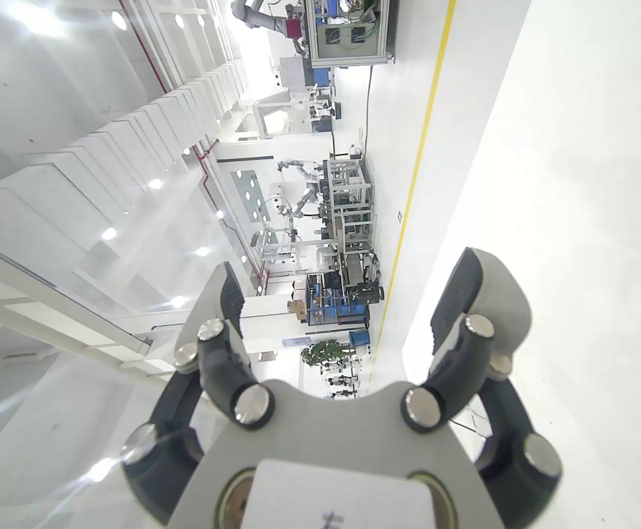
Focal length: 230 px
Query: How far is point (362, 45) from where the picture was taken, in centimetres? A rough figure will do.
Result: 244cm
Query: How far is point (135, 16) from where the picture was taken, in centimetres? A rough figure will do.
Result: 316cm
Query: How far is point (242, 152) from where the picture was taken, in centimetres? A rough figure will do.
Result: 588cm
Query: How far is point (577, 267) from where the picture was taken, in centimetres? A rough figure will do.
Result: 21cm
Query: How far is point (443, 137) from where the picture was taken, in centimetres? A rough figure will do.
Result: 167cm
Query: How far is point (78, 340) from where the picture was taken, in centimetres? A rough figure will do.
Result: 398cm
